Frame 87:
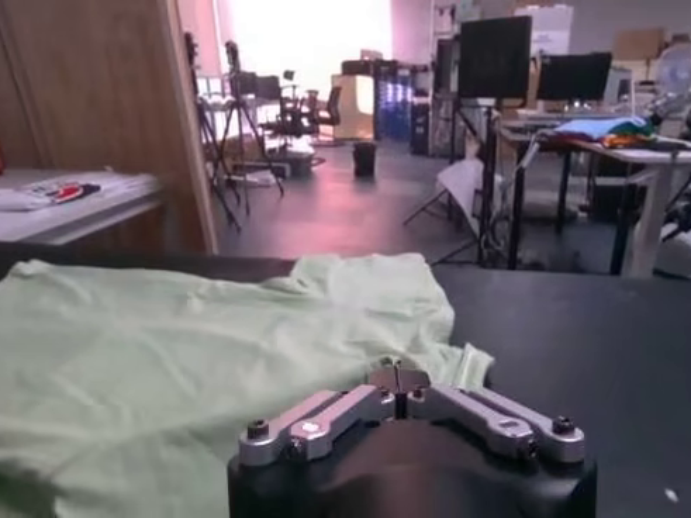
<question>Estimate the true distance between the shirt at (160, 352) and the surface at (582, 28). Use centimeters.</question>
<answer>I get 732 cm.</answer>
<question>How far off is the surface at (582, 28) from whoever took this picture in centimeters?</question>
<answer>The camera is 608 cm from the surface at (582, 28).</answer>
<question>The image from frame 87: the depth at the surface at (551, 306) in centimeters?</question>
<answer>Approximately 46 cm.</answer>
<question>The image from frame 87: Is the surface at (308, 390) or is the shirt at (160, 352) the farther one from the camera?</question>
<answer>Probably the shirt at (160, 352).</answer>
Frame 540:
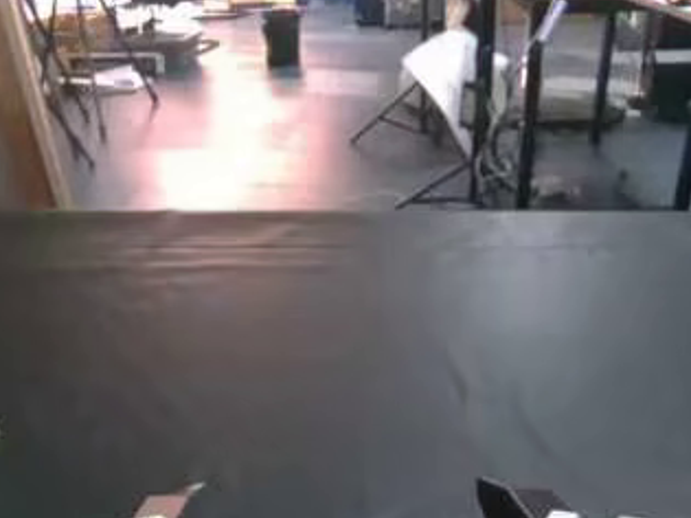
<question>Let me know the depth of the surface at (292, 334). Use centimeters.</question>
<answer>Somewhere near 45 cm.</answer>
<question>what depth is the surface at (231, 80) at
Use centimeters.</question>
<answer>The depth is 487 cm.</answer>
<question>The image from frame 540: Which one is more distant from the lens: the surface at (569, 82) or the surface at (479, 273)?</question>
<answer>My answer is the surface at (569, 82).</answer>
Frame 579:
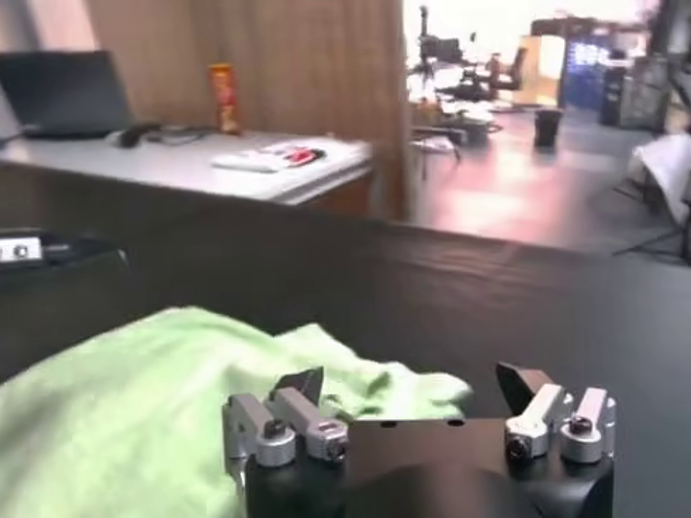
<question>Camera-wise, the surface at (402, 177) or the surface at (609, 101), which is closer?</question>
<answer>That would be the surface at (402, 177).</answer>
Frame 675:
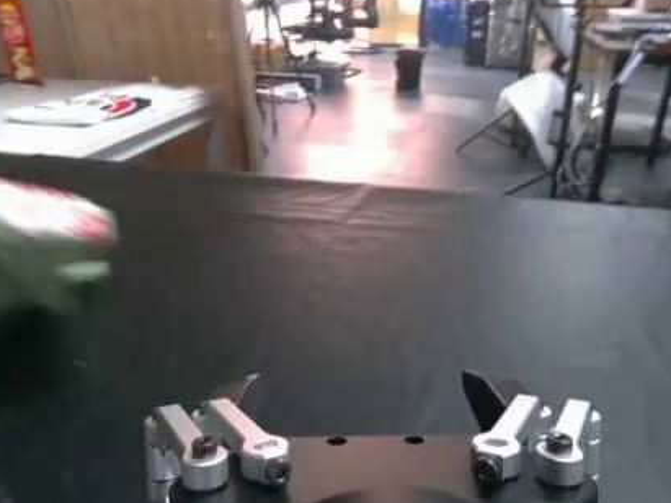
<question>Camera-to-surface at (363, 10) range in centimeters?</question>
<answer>Estimated at 593 cm.</answer>
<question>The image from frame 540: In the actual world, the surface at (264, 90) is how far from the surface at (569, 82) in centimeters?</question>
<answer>179 cm</answer>
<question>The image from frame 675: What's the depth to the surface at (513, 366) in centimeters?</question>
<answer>Around 35 cm.</answer>
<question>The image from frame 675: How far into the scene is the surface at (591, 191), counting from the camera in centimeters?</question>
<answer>I'd estimate 214 cm.</answer>
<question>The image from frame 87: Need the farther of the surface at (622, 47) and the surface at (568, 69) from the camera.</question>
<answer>Looks like the surface at (622, 47).</answer>
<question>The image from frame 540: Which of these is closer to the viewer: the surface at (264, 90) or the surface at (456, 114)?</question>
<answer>The nearer one is the surface at (456, 114).</answer>
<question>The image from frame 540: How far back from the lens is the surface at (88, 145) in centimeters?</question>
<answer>Around 373 cm.</answer>
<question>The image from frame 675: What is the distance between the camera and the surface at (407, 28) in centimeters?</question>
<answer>Maybe 624 cm.</answer>
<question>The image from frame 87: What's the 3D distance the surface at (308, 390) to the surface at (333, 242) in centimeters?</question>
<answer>roughly 287 cm</answer>
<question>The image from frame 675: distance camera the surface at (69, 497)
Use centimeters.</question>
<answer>27 cm from the camera.</answer>
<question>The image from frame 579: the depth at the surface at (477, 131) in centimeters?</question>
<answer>About 528 cm from the camera.</answer>
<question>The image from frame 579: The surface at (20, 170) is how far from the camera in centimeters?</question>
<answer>It's about 115 cm away.</answer>
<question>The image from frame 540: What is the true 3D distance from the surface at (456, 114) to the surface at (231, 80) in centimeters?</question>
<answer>Approximately 220 cm.</answer>
